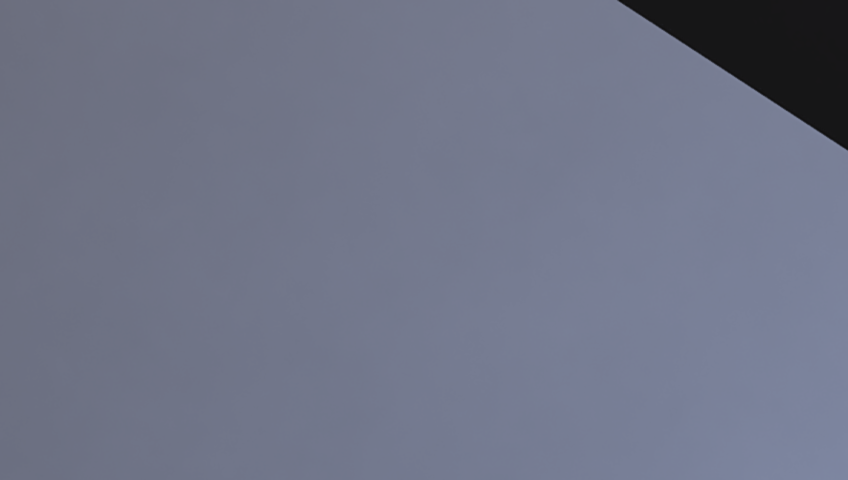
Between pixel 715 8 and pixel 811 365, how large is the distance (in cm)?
64.4

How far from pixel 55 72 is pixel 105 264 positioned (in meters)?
0.070

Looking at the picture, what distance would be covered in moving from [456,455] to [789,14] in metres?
0.643

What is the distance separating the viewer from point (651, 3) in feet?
1.163

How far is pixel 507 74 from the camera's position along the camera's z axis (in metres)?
1.003

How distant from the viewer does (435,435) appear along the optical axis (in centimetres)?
97.4

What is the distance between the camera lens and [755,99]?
1000mm

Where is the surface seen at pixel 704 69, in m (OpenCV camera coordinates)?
(0.096, -0.059, 1.003)

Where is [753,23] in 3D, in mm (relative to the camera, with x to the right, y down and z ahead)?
(39, -25, 342)

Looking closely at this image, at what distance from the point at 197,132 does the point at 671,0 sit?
0.657 metres

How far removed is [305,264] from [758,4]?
65.4cm

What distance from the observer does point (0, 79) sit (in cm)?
100.4

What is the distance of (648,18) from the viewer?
36.6 centimetres

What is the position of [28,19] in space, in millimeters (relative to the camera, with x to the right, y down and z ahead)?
(-137, -76, 1009)

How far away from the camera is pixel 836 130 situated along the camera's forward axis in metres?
0.347

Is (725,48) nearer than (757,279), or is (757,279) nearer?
(725,48)

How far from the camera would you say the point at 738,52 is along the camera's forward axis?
349mm

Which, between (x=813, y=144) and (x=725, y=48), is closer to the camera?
(x=725, y=48)

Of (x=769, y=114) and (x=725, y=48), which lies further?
(x=769, y=114)

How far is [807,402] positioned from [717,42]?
63.7 centimetres

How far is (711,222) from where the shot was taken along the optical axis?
0.990 meters
